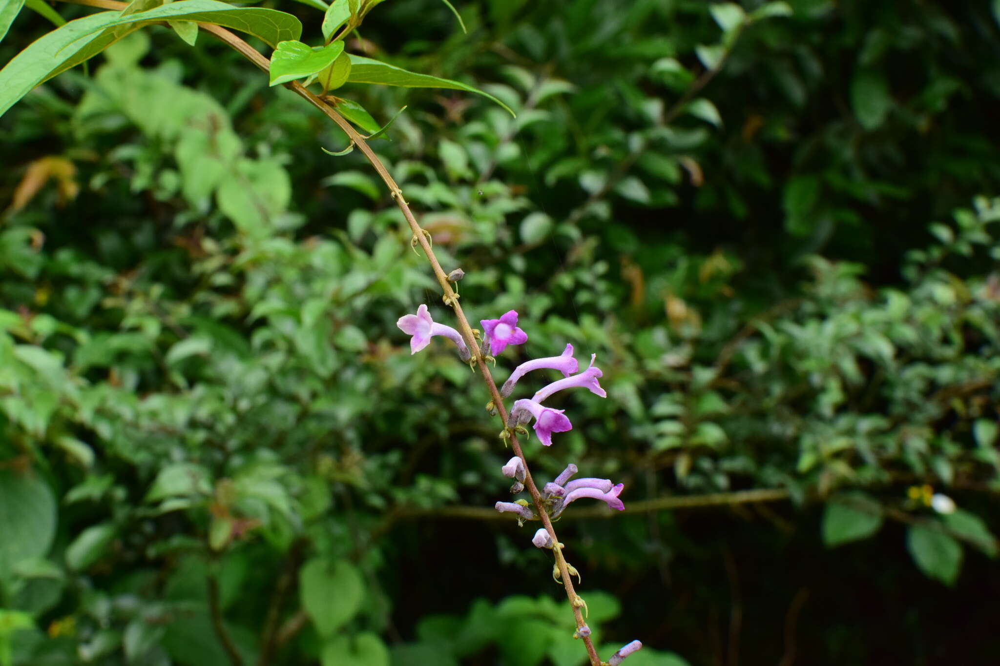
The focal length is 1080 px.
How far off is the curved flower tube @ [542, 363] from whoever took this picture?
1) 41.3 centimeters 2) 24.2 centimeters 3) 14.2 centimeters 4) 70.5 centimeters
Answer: 2
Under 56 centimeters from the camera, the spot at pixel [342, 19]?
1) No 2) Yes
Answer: 2
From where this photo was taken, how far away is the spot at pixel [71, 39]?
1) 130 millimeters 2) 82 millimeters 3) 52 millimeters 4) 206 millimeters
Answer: 4
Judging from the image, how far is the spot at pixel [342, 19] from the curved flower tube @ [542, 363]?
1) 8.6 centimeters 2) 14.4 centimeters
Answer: 1
